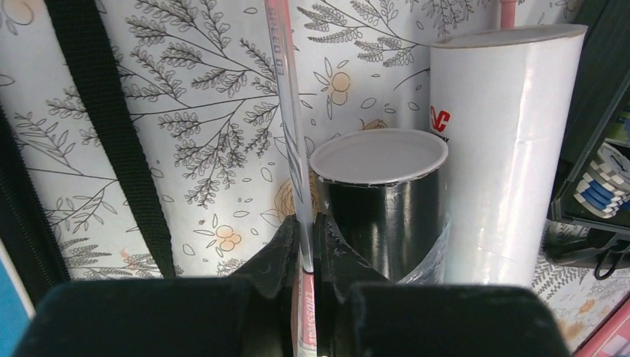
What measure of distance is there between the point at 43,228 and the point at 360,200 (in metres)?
0.149

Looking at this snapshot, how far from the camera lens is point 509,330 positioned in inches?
1.17

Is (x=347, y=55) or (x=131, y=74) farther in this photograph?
(x=347, y=55)

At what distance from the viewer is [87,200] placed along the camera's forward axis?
0.519 ft

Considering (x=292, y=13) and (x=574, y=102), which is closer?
(x=292, y=13)

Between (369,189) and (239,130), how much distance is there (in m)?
0.077

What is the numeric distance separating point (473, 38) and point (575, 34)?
0.044 meters

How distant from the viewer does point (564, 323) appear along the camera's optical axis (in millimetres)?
367

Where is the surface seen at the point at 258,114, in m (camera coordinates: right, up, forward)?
(-0.029, 0.033, 0.169)

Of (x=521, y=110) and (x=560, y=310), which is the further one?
(x=560, y=310)

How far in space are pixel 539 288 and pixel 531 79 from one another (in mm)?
276

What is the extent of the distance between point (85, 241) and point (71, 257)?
11 millimetres

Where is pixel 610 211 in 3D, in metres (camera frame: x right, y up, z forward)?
(0.183, -0.021, 0.197)

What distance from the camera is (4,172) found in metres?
0.137

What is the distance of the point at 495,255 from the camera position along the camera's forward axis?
0.179 m

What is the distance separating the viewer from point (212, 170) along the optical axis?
172 millimetres

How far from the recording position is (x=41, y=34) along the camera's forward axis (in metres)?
0.130

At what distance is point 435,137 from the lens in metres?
0.162

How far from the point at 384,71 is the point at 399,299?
169 millimetres

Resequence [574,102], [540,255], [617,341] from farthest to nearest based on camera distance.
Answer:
1. [617,341]
2. [540,255]
3. [574,102]

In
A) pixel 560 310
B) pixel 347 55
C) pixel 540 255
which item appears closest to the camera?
pixel 347 55

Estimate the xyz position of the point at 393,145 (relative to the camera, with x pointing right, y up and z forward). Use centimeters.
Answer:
(4.0, 1.7, 16.2)

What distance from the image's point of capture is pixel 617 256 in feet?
0.982
